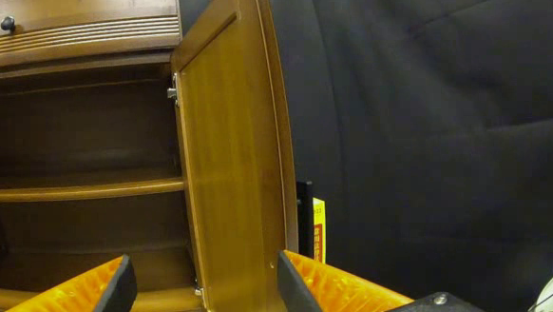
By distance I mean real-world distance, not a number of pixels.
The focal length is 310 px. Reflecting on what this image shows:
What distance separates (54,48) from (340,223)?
1.09 metres

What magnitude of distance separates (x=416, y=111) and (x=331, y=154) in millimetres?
366

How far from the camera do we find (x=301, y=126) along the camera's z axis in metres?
1.07

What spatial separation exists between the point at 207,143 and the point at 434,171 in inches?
30.77

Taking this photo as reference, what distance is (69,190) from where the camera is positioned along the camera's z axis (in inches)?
14.88

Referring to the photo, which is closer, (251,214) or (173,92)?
(251,214)

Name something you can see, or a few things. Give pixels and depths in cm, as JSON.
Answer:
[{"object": "shoe cabinet", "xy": [47, 43], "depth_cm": 32.8}]

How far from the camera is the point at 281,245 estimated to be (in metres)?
0.20

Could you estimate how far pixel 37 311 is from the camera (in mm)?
73

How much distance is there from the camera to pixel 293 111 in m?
1.06

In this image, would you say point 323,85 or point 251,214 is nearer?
point 251,214

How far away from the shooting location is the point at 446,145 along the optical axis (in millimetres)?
812

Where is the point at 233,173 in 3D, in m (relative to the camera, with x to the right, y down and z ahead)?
(-0.037, 0.018, 0.266)

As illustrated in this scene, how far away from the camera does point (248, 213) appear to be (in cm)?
24.9

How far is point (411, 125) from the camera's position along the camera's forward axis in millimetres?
904

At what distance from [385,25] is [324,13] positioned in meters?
0.32

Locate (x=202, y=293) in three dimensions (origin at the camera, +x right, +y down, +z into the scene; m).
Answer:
(-0.105, 0.263, 0.450)

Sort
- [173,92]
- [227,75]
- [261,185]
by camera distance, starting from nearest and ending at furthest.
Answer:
[261,185] < [227,75] < [173,92]
